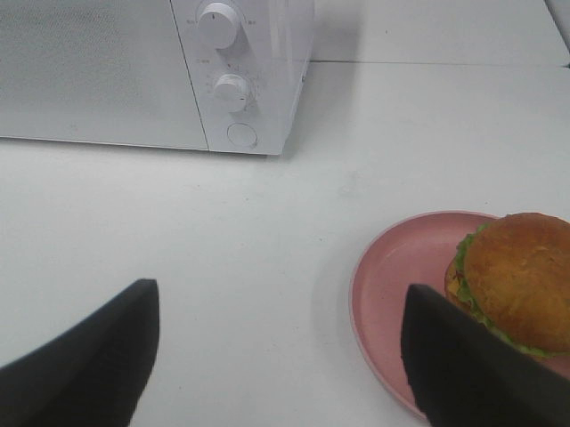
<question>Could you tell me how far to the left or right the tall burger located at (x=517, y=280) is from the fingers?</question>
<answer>Right 0.16 m</answer>
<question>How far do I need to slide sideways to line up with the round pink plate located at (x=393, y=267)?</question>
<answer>Right 0.11 m</answer>
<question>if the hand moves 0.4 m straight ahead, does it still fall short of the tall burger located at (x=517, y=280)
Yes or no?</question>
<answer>No</answer>
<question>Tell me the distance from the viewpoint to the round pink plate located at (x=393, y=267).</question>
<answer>Approximately 0.42 m</answer>
